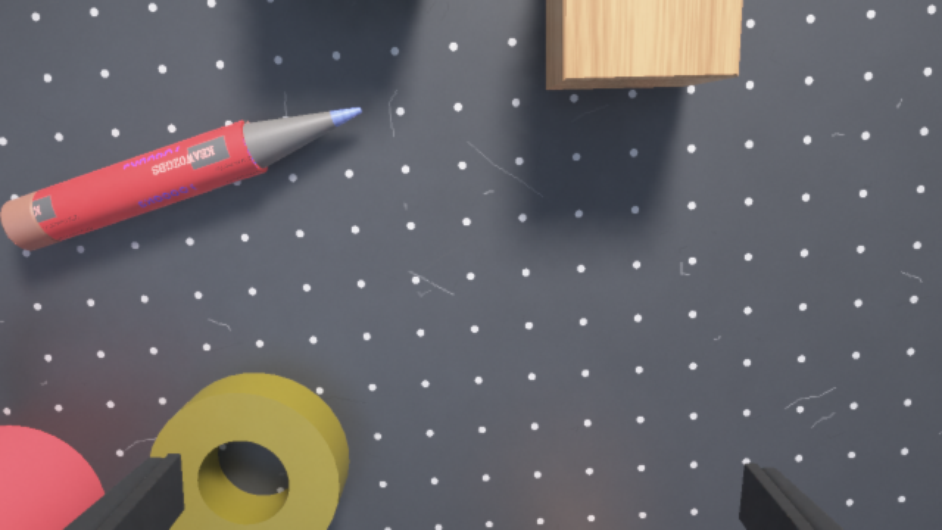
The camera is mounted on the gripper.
The approach-axis offset between the TCP and the block at (641,43) is nine centimetres.
In the end effector frame, the vertical misalignment between the approach axis and the marker at (161,177) is four centimetres up.
The roll of tape at (271,424) is located fourteen centimetres from the end effector's fingertips.
The spot at pixel (875,432) sits twenty-one centimetres from the gripper's fingertips.
